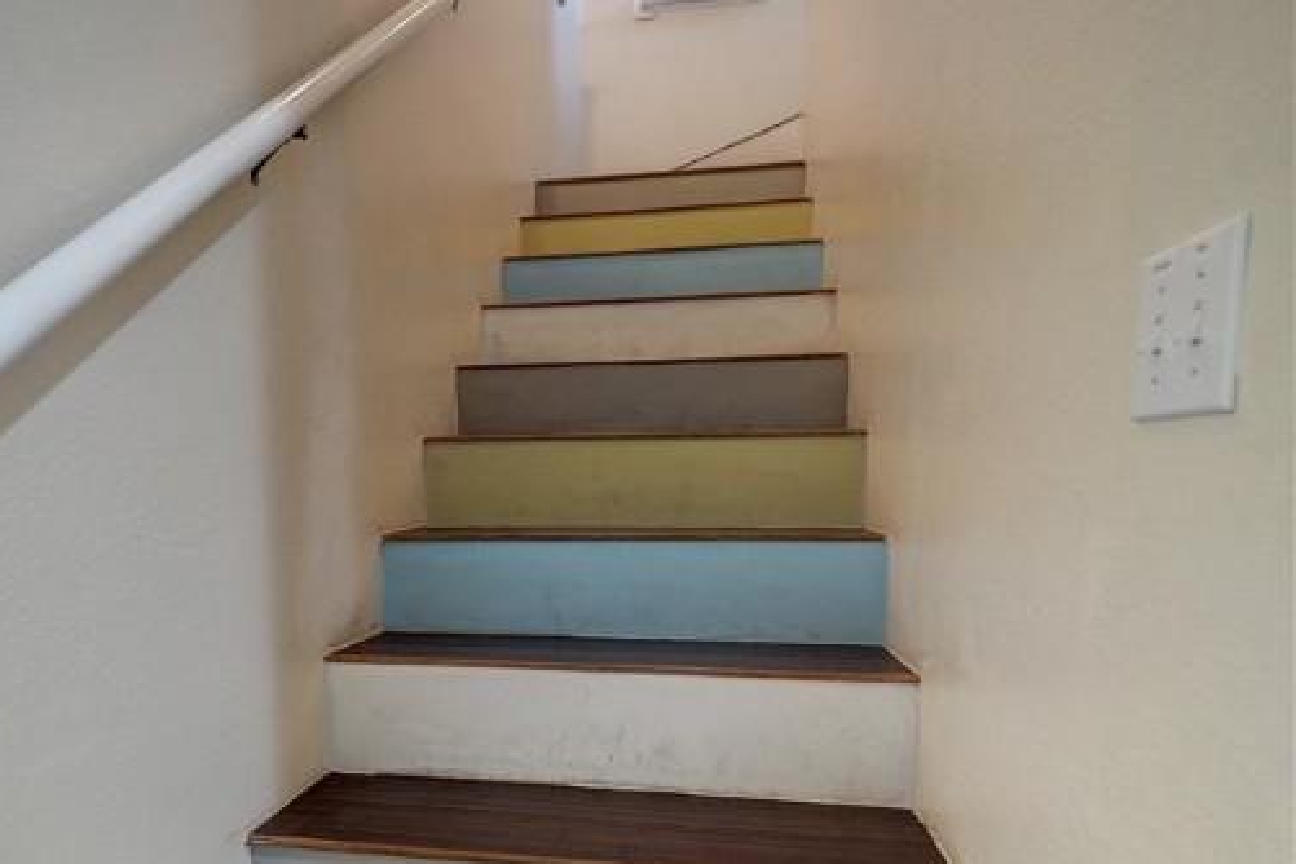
dist the blue stair riser near (640,585) to the white switch plate near (1191,324) in m?
Approximately 0.99 metres.
Depth comparison between the white switch plate near (1191,324) and the blue stair riser near (640,585): which is farther?
The blue stair riser is more distant.
Distance of the spot at pixel (438,766) from the lens in m?
About 1.55 metres.
